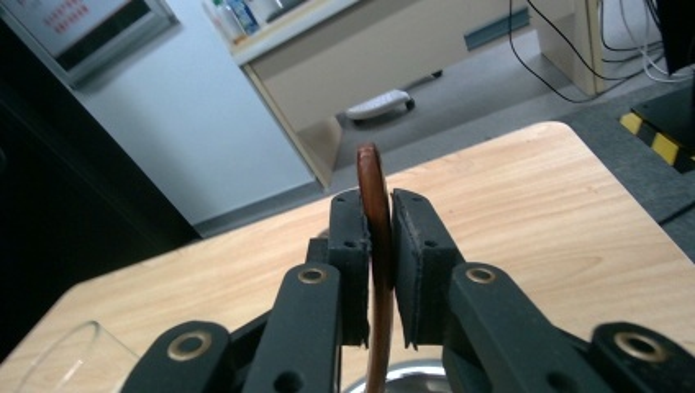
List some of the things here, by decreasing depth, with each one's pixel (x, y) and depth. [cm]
- framed wall sign: [76, 40]; 138.0 cm
- beige desk: [367, 49]; 131.9 cm
- beige desk: [535, 203]; 28.1 cm

